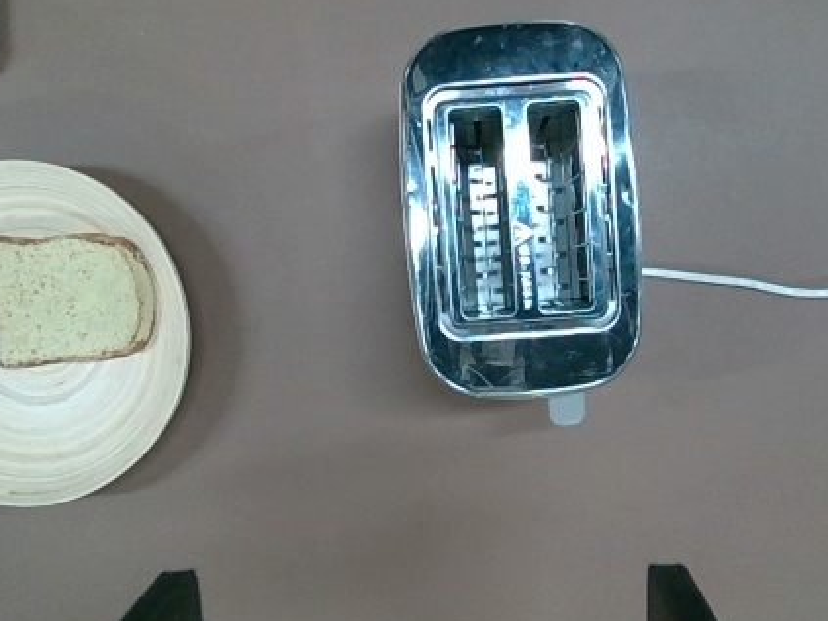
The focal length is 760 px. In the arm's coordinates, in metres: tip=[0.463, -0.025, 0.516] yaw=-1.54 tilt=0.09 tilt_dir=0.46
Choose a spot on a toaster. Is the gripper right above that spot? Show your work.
Toaster: pixel (519, 192)
Going straight down, the gripper lands at: (473, 377)
Gap right in the image: about 0.033 m
Gap up in the image: about 0.122 m
Image right, in the arm's axes = (cos(yaw), sin(yaw)) = (cos(-1.54), sin(-1.54)) = (0.031, -1.000)
Image up, in the arm's axes = (-sin(yaw), cos(yaw)) = (1.000, 0.031)
Move = gap right * image right + gap up * image up = 0.033 * (0.031, -1.000) + 0.122 * (1.000, 0.031) = (0.123, -0.029) m
New position = tip + move = (0.463, -0.025) + (0.123, -0.029) = (0.586, -0.054) m
Length of the move = sqrt(0.123^2 + (-0.029)^2) = 0.126 m
Lined up (within 0.02 m)? 0.126 >= 0.02, so no
